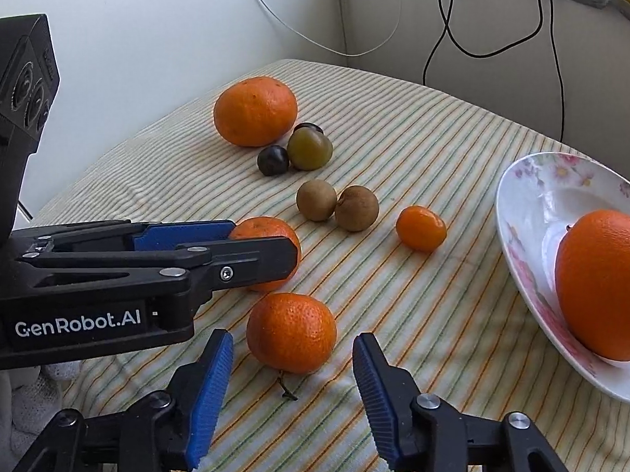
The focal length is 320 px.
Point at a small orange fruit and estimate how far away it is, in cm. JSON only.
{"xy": [291, 329], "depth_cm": 11.9}
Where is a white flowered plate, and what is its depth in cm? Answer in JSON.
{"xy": [546, 191], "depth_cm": 15.7}
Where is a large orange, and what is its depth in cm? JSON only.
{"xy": [254, 111], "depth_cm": 23.5}
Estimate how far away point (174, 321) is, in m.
0.077
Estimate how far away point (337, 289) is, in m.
0.162
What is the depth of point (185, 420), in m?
0.070
